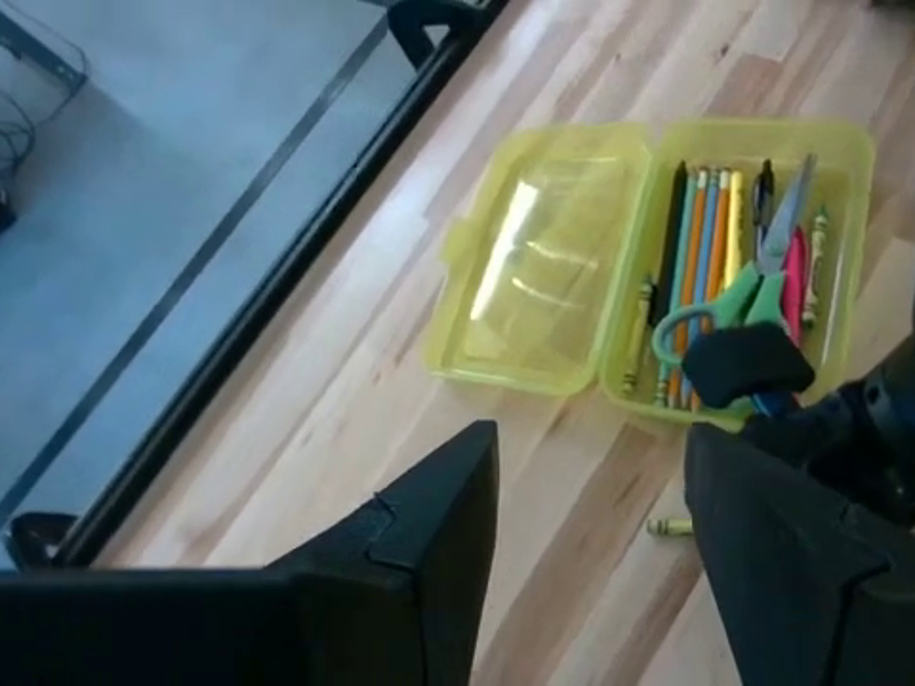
**Looking at the image, is the supply box at (830, 305) situated on the gripper's left or right?**
right

**Work out how far left or right the red-pink marker at (795, 286) is from the claw.**
right by 0.149 m

**Along the approach direction, how far is the supply box at (830, 305) past the fingertips?**
0.280 m

**How far ahead of the fingertips is the red-pink marker at (795, 286), measured along the gripper's pointing direction?**
0.285 m

